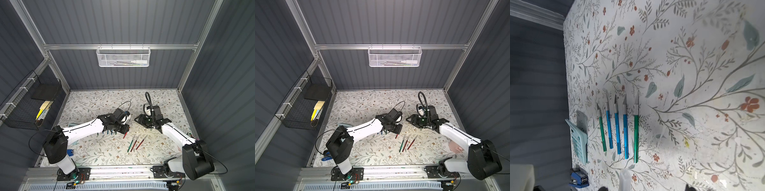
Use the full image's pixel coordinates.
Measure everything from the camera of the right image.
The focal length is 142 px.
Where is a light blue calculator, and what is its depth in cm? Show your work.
Position in the image: (579, 139)
Edges: (575, 124), (586, 163)
Apparent size = sqrt((586 - 575)^2 + (163 - 124)^2) = 41 px
Actual size: about 13.7 cm
Distance = focal length * actual size / apparent size = 142 * 13.7 / 41 = 47.4 cm
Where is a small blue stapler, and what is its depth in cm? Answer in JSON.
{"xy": [579, 180], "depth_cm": 51.3}
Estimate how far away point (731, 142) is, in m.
0.16
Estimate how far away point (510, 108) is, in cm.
56.4
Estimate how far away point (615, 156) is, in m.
0.36
